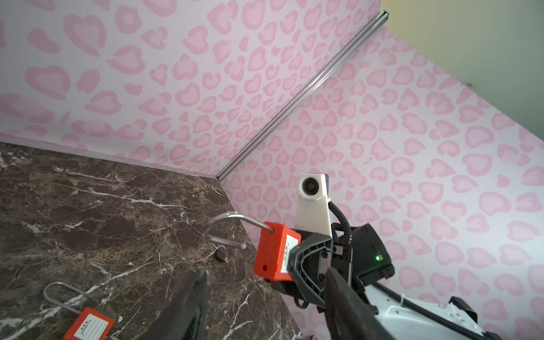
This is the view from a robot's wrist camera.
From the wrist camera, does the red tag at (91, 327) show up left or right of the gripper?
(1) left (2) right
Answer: 1
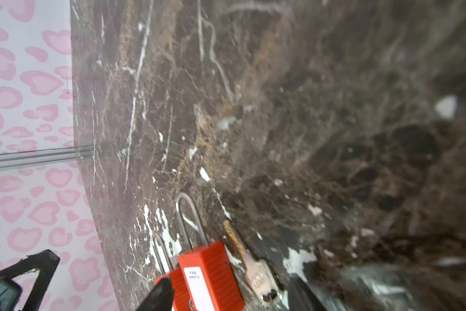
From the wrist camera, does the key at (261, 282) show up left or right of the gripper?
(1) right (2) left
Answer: 1
